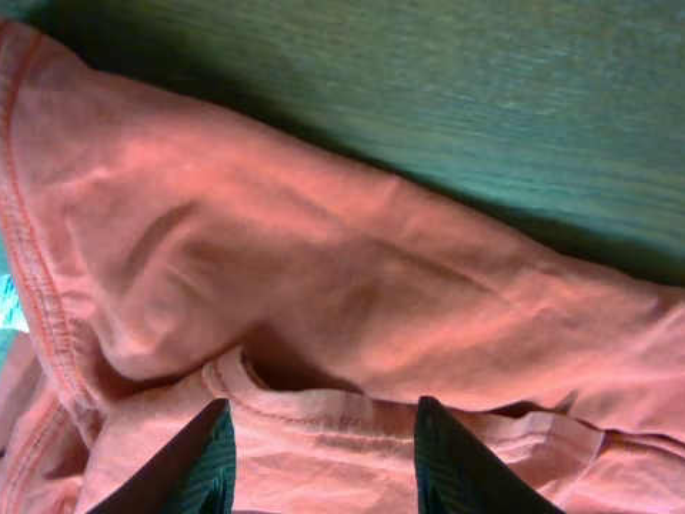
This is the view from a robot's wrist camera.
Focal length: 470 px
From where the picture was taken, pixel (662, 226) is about 18.1 cm away.
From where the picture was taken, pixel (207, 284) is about 14.0 cm away.
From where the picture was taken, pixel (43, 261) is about 13.3 cm away.
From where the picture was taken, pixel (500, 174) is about 16.3 cm away.
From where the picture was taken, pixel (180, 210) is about 13.6 cm away.
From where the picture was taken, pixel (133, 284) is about 13.5 cm away.
